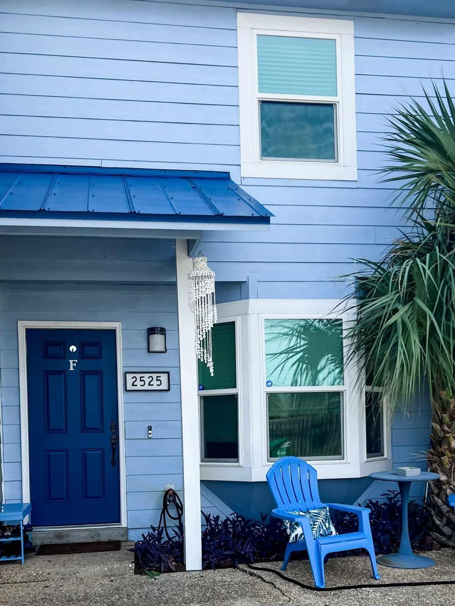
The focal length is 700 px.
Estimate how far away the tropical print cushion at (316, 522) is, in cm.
511.3
